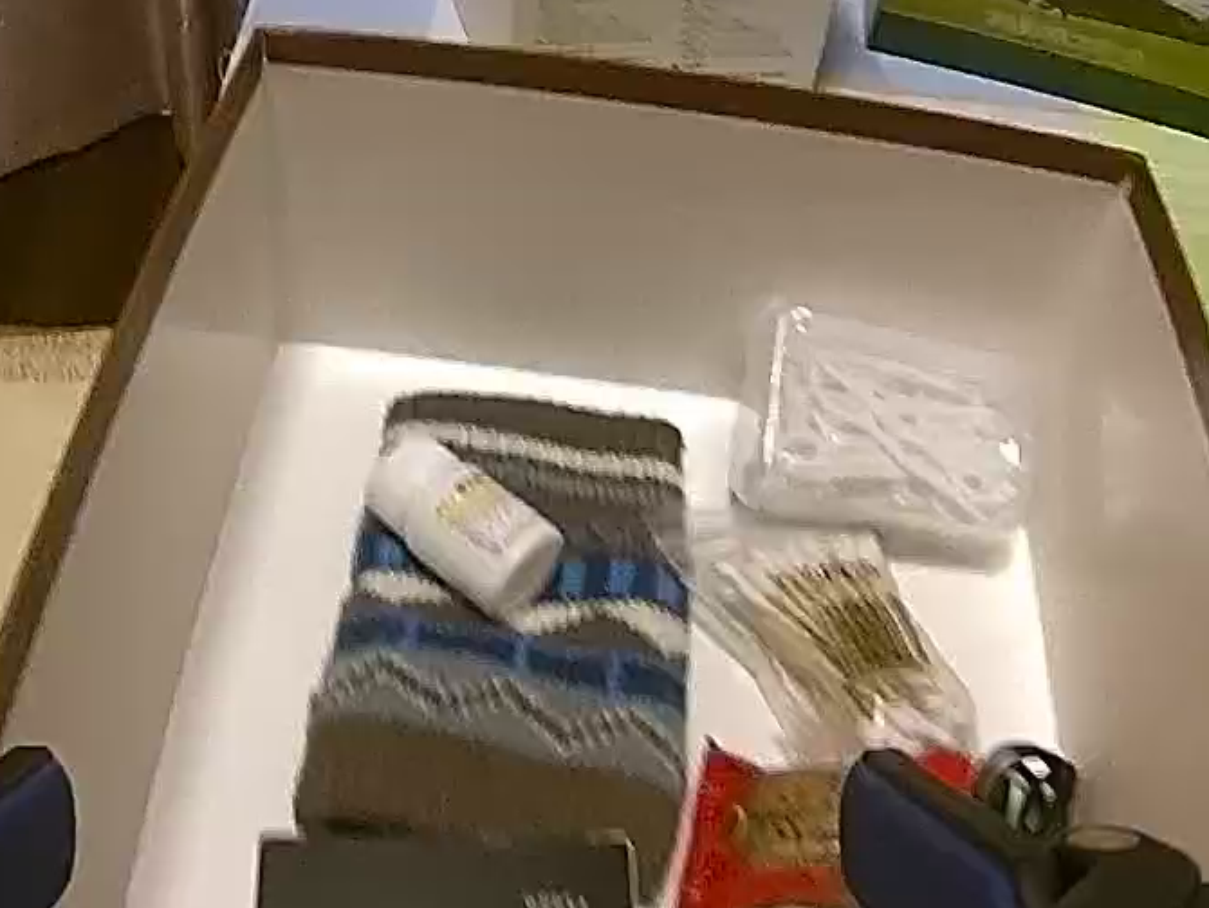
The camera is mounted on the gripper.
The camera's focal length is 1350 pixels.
Operator: Robot gripper fingers open to 0.7 inches: is the small white pill bottle at x=461, y=522 narrow enough to fit between them?
a: No b: Yes
Robot: a
Operator: Across the image, toward the knitted striped sock at x=506, y=639, which way does the red foil sachet at x=758, y=838 need to go? Left or right?
a: left b: right
Robot: a
Operator: Determine if the open box at x=1195, y=367 sits right or left of the knitted striped sock at x=506, y=639 in the picture.
a: right b: left
Robot: a
